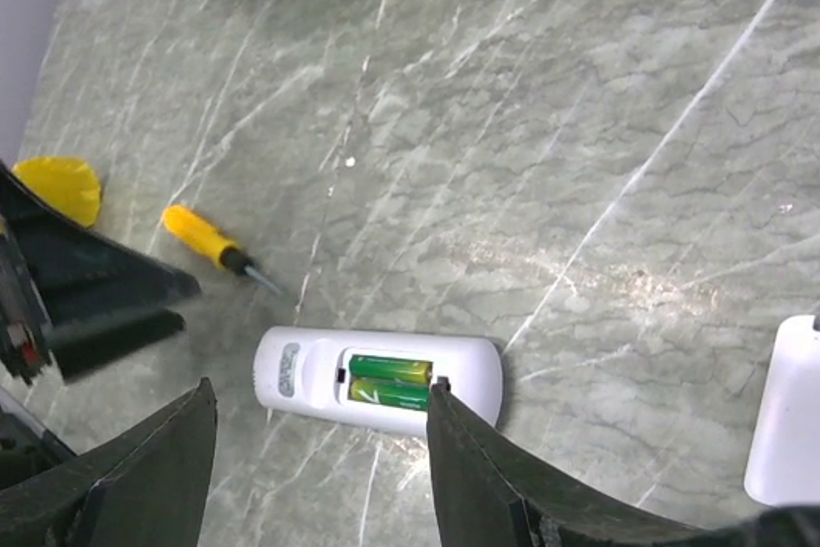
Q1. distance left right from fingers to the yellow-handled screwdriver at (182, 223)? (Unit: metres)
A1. Left by 0.101 metres

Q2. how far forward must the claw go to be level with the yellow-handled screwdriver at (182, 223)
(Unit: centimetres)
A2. 23.1 centimetres

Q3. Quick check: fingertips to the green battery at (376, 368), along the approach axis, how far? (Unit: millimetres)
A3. 81 millimetres

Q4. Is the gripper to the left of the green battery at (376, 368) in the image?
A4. Yes

